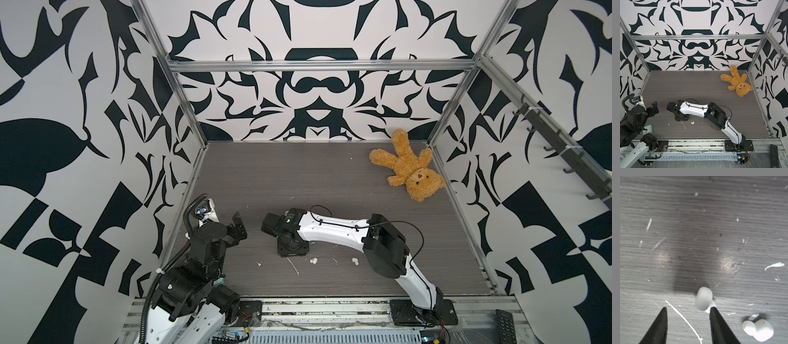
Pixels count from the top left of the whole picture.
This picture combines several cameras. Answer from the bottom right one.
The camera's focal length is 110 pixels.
Laterally, the earbud seen at column 704, row 300 lies away from the gripper tips by 0.6in to the right.
The approach-axis offset between the TCP and the earbud seen at column 704, row 300 is 0.3in.
